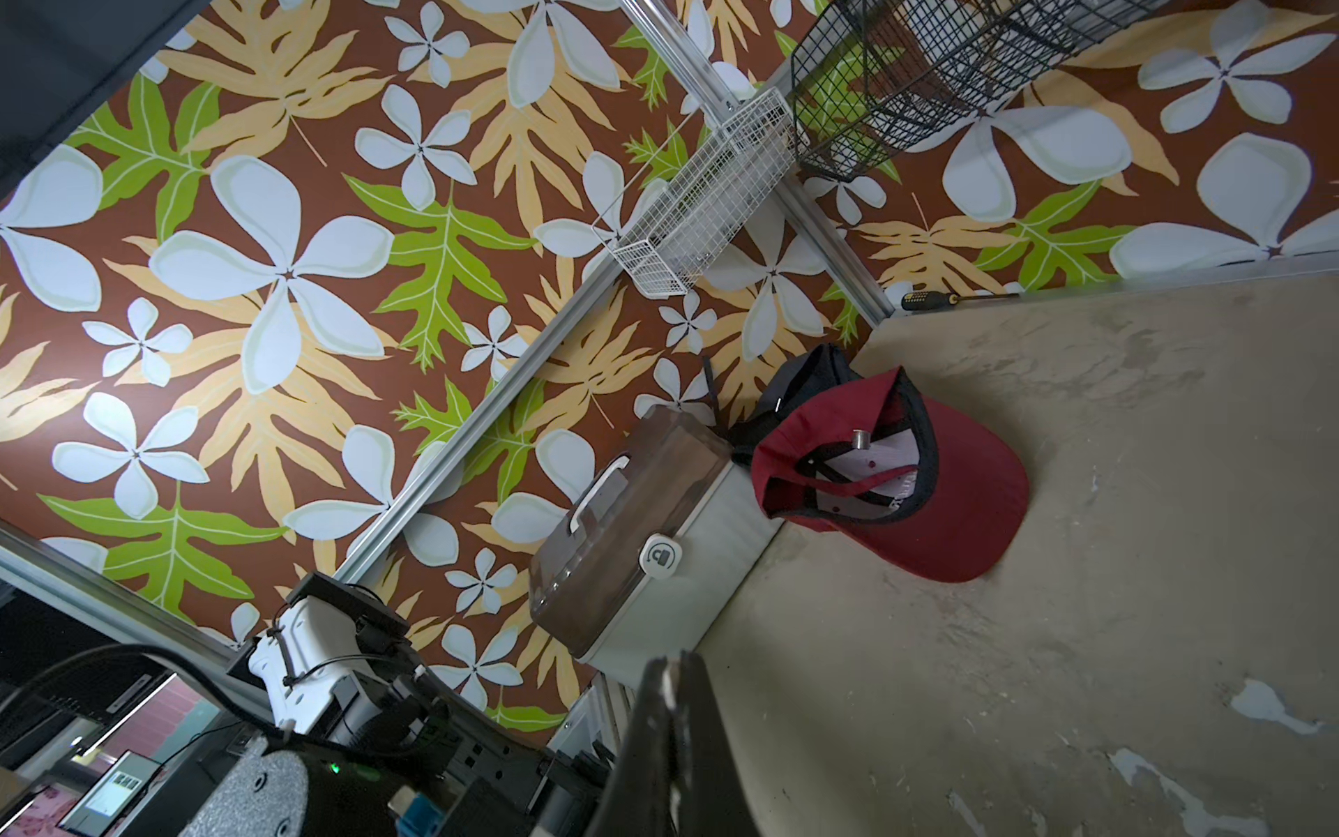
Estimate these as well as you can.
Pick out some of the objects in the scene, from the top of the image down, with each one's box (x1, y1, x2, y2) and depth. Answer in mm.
1. white wire basket: [606, 89, 795, 299], 583 mm
2. screwdriver: [901, 290, 1019, 312], 763 mm
3. red baseball cap: [752, 368, 1029, 582], 470 mm
4. plastic storage box: [530, 407, 782, 688], 591 mm

